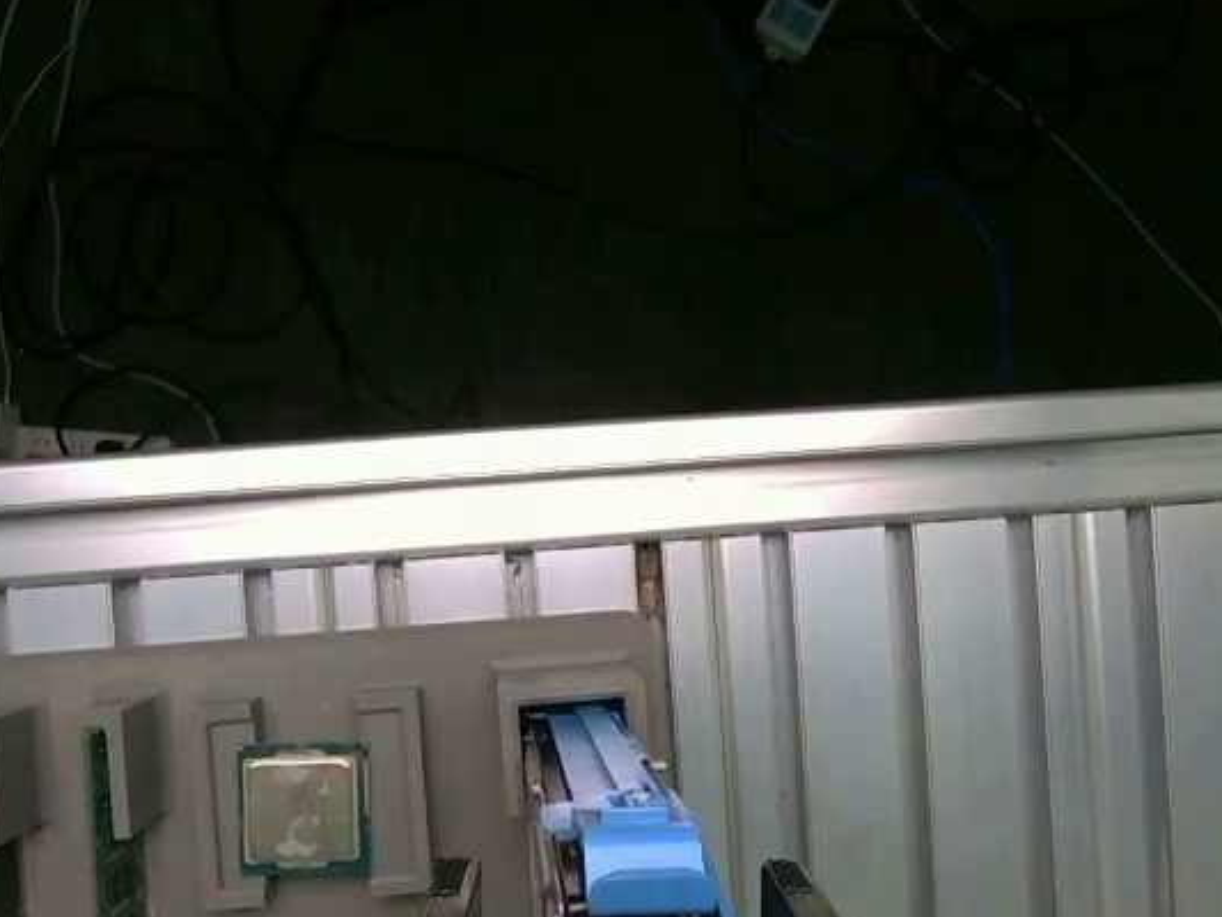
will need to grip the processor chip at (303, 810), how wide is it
3.6 centimeters
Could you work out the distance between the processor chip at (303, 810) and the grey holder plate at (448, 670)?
5.6 centimeters
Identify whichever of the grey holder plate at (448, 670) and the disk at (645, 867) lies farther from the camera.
The grey holder plate
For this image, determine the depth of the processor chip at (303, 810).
25.5 centimeters
